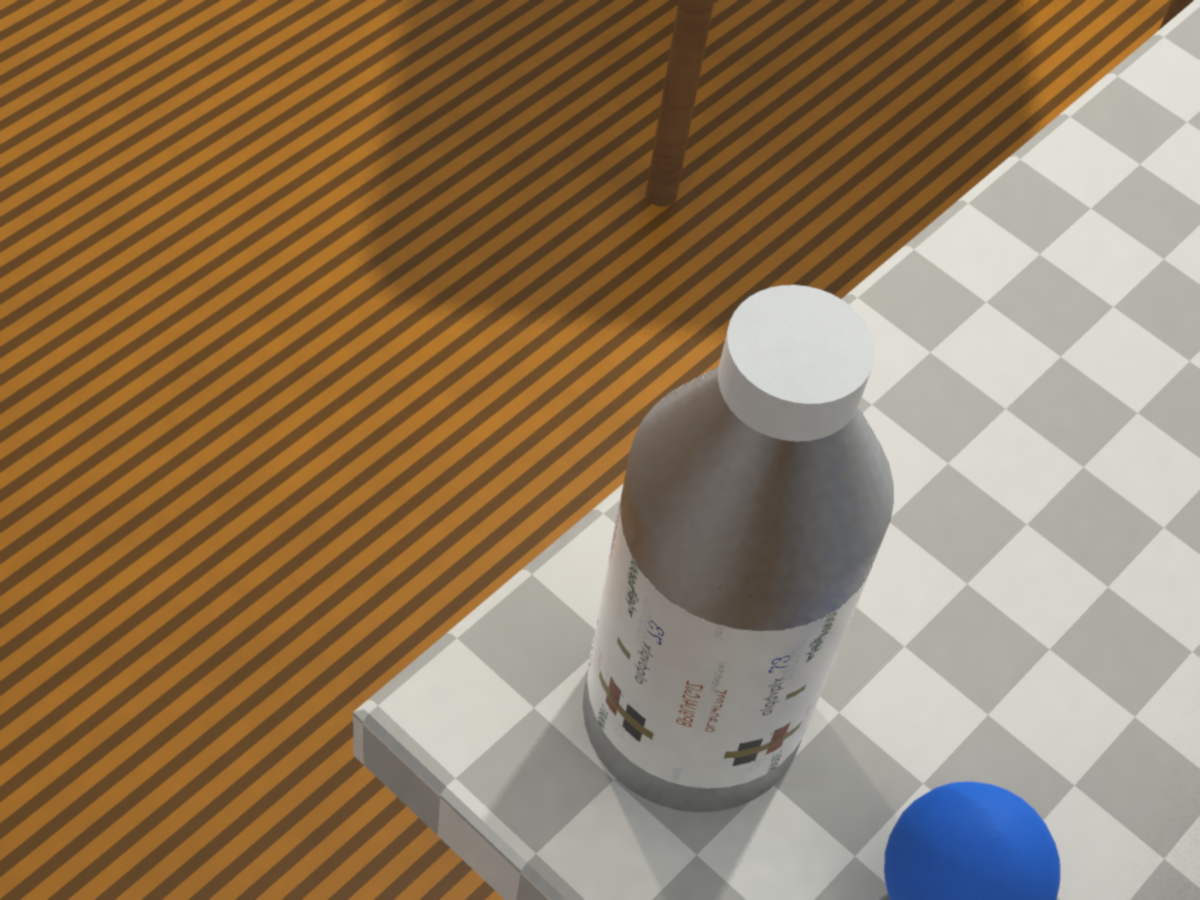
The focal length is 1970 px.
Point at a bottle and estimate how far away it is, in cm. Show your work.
Location: (738, 557)
Opposite edges: (620, 500), (860, 595)
Apparent size = √((860 − 620)² + (595 − 500)²) = 258 px
Actual size ≈ 5.7 cm
Distance = focal length × actual size / apparent size = 1970 × 5.7 / 258 = 43.5 cm
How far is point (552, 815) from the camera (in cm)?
50.6
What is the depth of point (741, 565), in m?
0.416
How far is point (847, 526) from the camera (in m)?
0.418
